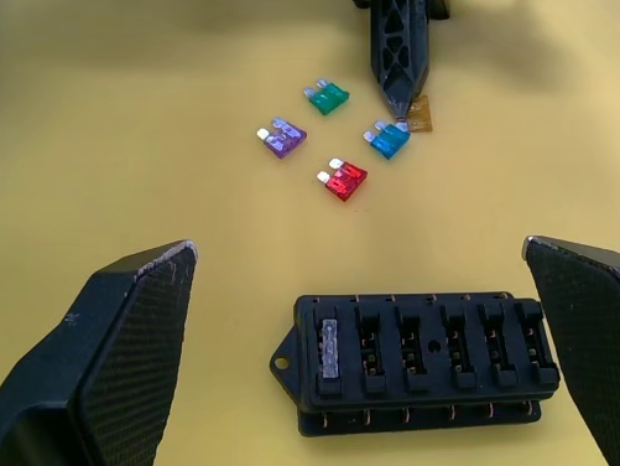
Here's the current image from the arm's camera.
**I'm trying to figure out if the spot at pixel column 334, row 145 or the spot at pixel column 485, row 415 is closer to the camera. Which?**
The spot at pixel column 485, row 415.

**Which is closest to the camera between the spot at pixel column 400, row 82 and the spot at pixel column 392, row 395?**
The spot at pixel column 392, row 395.

**How far off is the spot at pixel column 395, row 63 from whoever took this picture, in centimeters?**
24 cm.

**Can you tell how far the spot at pixel column 402, row 203 is from the camera, in centimeters?**
22 cm.

